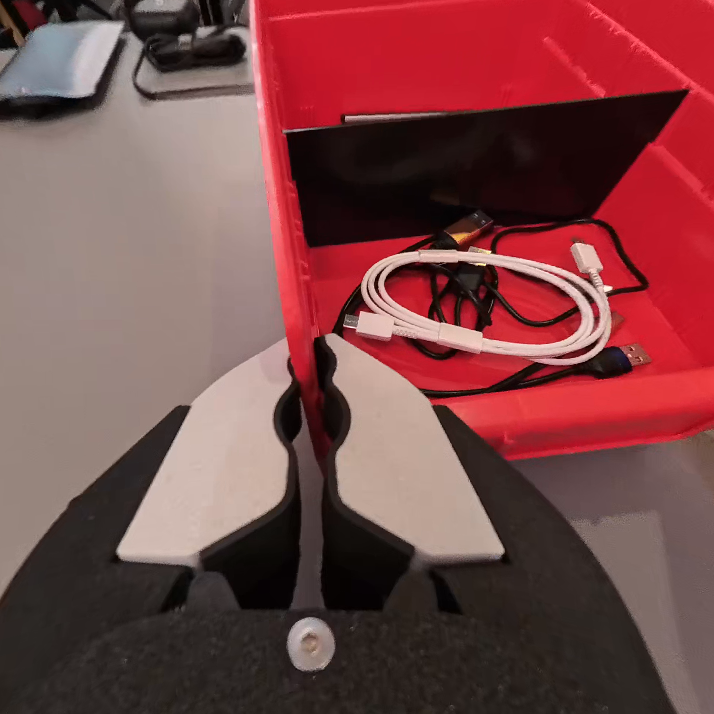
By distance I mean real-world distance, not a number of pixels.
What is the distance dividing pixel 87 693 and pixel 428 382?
17.5cm

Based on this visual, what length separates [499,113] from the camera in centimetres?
20.0

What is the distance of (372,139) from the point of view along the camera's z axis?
0.196 meters

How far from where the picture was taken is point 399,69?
29.1 centimetres

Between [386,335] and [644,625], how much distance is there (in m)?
0.154

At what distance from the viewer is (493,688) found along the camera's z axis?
46 millimetres

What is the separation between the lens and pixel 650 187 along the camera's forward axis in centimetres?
23.2

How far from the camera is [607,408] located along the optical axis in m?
0.137

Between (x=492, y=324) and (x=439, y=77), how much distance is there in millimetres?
204

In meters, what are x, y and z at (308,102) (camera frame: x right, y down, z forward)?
(-0.038, -0.185, 0.294)

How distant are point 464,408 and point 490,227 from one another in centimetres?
15.5

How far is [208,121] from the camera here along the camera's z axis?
1.194 ft

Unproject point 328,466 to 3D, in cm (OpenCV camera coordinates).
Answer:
(-0.6, 2.2, 7.7)

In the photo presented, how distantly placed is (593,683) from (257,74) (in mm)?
198

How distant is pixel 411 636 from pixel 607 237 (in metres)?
0.275

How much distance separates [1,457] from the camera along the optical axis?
0.594 feet

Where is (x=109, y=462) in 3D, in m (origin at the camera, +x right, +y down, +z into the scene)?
(-0.125, 0.054, 0.184)

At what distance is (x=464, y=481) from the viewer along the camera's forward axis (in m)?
0.077
